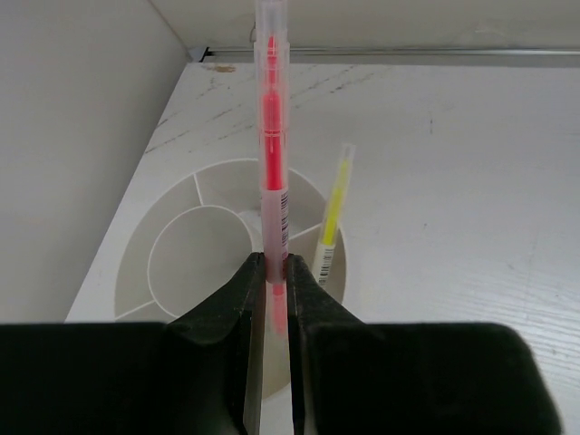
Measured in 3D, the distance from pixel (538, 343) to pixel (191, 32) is 46.9 centimeters.
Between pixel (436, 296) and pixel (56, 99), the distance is 37.1 centimeters.
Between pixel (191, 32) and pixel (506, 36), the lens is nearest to pixel (506, 36).
